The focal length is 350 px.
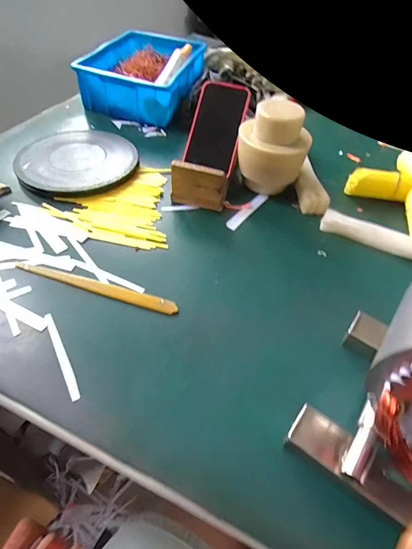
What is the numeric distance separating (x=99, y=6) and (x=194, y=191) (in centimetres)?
113.6

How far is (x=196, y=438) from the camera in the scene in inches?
13.29

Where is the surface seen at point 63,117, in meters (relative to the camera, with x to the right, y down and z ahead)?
(-0.312, -0.344, 0.761)

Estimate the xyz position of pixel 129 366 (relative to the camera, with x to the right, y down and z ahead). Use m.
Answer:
(-0.081, 0.098, 0.368)

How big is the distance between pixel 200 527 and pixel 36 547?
0.687 ft

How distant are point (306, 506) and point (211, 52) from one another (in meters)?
0.930

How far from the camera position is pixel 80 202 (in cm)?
52.7

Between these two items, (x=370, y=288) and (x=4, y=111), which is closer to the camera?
(x=370, y=288)

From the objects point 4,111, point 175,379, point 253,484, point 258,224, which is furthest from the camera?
point 4,111

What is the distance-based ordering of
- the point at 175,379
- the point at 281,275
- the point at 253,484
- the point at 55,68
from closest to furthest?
the point at 253,484 < the point at 175,379 < the point at 281,275 < the point at 55,68

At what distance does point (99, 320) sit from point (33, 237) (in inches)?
6.77

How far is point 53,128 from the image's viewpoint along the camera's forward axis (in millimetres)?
735

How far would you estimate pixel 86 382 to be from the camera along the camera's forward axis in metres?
0.351

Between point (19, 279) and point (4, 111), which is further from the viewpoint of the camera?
point (4, 111)

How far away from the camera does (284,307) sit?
45.2cm

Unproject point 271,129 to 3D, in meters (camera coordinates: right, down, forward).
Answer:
(0.094, -0.207, 0.495)

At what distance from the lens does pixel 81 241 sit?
0.476m

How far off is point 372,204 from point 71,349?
1.693ft

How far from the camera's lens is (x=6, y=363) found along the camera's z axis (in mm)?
355

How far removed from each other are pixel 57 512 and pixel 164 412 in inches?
29.12

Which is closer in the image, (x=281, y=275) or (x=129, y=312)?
(x=129, y=312)

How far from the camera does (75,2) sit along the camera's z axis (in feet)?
3.613

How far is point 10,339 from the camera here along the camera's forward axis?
0.369 metres
